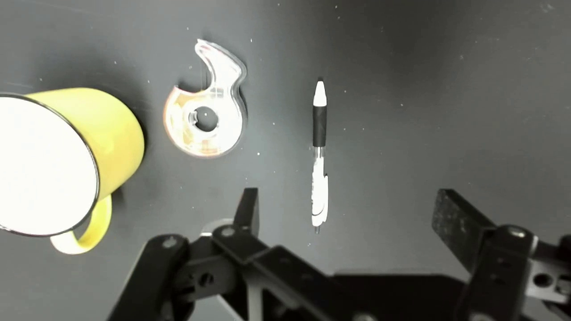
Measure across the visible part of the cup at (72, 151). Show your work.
Actual size ≈ 12.2 cm
Edges: (72, 88), (72, 253)
Size in pixels = 253 - 88 = 165 px
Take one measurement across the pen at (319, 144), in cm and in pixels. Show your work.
Actual size ≈ 14.0 cm
Edges: (319, 80), (319, 230)
Size in pixels = 230 - 80 = 150 px
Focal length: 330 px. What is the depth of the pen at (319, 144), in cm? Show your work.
Depth = focal length × actual size / size in pixels = 330 × 14.0 / 150 = 30.8 cm
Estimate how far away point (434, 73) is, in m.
0.267
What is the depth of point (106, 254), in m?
0.325
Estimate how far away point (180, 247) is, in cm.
10.5
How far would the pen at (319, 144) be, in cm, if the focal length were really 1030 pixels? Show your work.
Depth = focal length × actual size / size in pixels = 1030 × 14.0 / 150 = 96.1 cm
